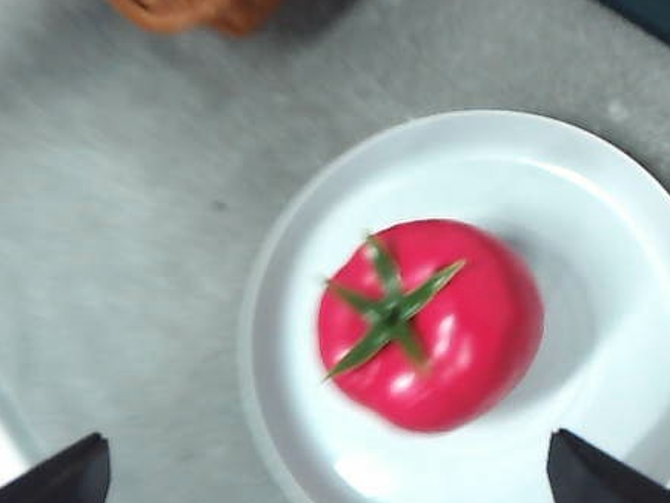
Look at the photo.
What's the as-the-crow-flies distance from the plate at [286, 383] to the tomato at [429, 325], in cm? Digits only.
9.4

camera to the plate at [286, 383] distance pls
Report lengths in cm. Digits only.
30.1

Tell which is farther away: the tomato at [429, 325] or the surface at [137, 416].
surface at [137, 416]

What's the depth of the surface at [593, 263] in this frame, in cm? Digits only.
27.5

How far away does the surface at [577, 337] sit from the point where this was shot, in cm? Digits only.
27.0

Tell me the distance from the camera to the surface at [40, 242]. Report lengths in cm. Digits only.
38.1

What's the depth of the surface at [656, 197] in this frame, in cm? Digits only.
26.2

